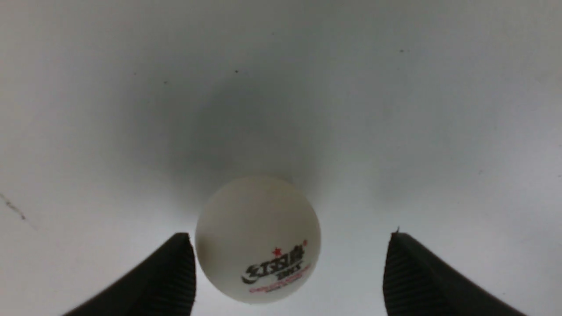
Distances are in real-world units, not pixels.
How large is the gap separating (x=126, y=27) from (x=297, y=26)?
58 millimetres

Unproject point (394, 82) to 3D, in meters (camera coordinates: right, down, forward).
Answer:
(0.040, -0.029, 0.144)

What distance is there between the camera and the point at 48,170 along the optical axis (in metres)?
0.141

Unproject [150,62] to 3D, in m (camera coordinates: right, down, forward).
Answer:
(-0.046, -0.035, 0.137)

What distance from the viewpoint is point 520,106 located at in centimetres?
14.8

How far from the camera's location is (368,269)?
0.513ft

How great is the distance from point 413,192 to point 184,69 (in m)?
0.096

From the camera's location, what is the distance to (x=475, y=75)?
0.145m

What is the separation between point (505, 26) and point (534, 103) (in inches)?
1.21

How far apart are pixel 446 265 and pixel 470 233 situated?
69 millimetres

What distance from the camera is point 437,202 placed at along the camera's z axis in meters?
0.153

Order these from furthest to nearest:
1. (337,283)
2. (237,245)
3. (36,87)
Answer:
(337,283) → (36,87) → (237,245)

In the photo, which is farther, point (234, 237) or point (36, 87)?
point (36, 87)

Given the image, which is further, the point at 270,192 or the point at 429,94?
the point at 429,94

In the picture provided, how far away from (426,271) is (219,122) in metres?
0.085

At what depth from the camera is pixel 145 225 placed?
147 mm

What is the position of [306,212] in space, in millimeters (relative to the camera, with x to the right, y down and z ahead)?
(7, 15, 122)

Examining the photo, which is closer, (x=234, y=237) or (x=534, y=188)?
(x=234, y=237)

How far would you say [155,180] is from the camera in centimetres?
14.4

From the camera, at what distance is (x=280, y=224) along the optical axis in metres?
0.113

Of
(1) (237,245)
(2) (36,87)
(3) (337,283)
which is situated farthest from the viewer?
(3) (337,283)

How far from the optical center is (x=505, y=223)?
6.17 inches

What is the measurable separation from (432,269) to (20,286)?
0.146m
